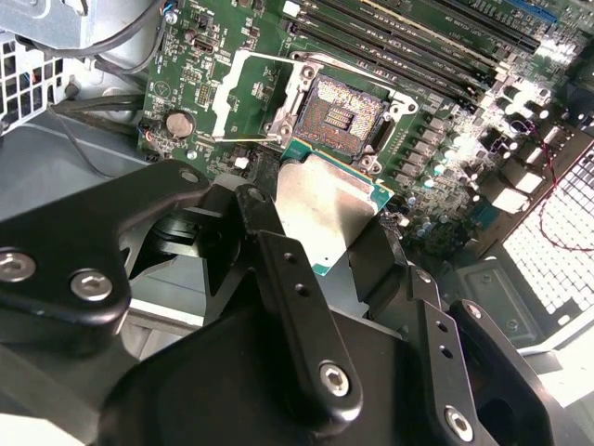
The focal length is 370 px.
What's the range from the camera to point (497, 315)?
approx. 0.261m
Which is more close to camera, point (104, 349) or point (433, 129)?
point (104, 349)
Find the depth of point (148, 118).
approx. 0.287m
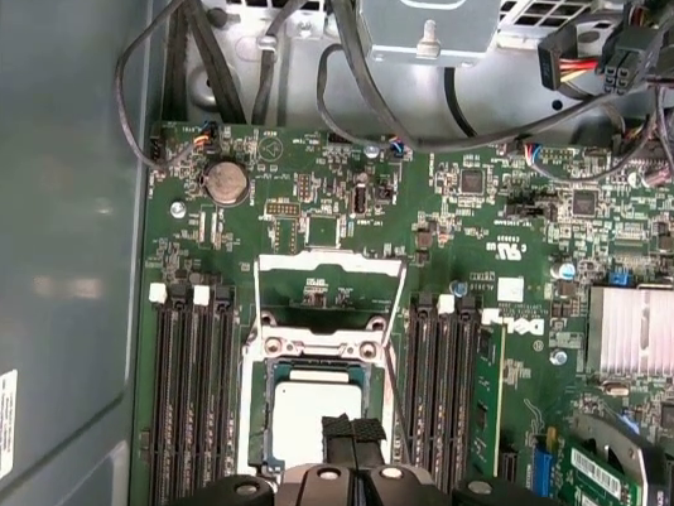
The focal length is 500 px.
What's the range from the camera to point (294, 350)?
approx. 0.246m
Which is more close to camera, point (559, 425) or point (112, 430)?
point (112, 430)
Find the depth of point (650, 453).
approx. 0.193m
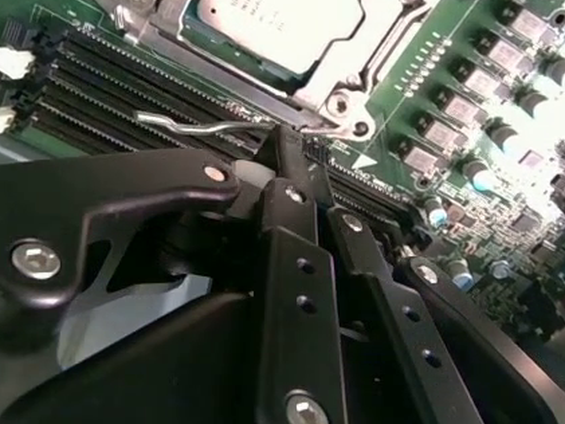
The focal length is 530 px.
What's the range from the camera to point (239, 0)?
approx. 0.150m
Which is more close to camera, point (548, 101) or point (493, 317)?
point (548, 101)
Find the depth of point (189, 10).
approx. 0.154m
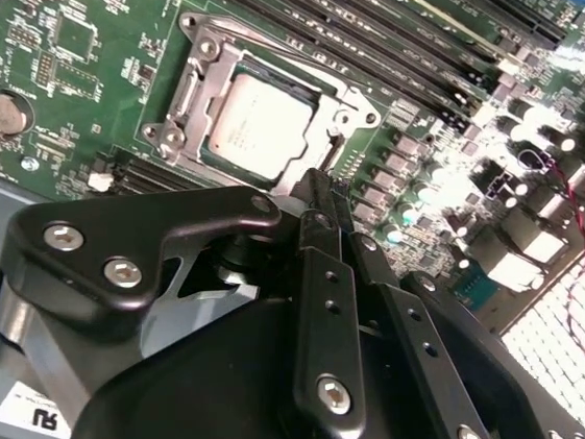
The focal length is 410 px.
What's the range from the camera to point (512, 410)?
approx. 0.087m
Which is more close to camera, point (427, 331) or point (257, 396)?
point (257, 396)
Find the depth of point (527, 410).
approx. 0.084m
